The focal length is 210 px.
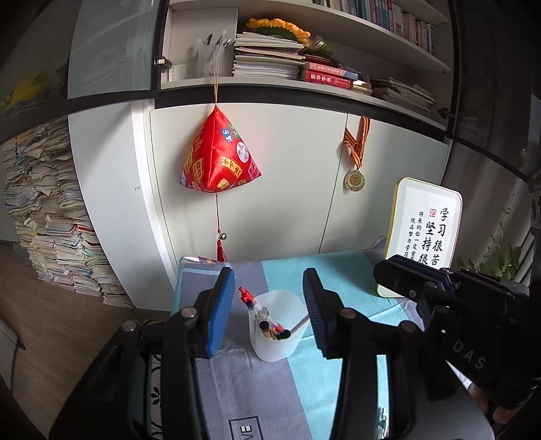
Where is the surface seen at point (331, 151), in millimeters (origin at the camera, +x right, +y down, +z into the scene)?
(165, -194, 538)

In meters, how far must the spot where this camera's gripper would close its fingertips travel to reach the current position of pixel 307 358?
0.223

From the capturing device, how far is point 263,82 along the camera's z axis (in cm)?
42.9

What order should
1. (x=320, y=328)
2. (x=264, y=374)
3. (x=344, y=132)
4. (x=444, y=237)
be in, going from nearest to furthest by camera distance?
(x=320, y=328) < (x=264, y=374) < (x=444, y=237) < (x=344, y=132)

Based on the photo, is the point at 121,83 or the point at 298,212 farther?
the point at 298,212

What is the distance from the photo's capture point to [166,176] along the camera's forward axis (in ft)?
1.653

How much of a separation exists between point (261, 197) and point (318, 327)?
1.698ft

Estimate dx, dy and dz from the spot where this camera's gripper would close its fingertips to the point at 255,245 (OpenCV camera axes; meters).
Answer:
(-0.055, 0.047, 0.551)

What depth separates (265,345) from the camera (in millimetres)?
225

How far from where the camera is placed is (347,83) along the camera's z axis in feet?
1.478

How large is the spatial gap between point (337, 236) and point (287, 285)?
39.7 centimetres

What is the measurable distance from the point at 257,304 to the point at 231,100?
1.488 ft

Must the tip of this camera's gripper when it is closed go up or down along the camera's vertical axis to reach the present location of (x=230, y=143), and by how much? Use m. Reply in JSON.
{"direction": "up", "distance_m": 0.196}

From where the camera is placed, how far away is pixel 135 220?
1.611 ft

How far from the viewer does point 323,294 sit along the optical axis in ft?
0.312

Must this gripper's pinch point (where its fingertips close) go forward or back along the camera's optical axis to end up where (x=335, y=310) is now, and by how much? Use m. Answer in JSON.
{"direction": "back", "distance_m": 0.048}

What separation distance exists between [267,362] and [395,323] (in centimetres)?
24.4

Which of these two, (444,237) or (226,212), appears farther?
(226,212)

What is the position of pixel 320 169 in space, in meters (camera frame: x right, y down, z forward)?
(0.139, -0.145, 0.564)

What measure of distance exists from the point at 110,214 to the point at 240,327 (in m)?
0.485

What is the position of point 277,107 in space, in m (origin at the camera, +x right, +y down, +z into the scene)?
(0.014, -0.279, 0.454)

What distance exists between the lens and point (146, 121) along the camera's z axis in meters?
0.408

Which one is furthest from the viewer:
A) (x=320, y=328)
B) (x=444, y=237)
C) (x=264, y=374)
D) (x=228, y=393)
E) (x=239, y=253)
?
(x=239, y=253)

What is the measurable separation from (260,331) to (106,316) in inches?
39.66

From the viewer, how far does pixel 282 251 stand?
716 mm

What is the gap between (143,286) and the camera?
0.641 m

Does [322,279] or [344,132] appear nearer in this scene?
[322,279]
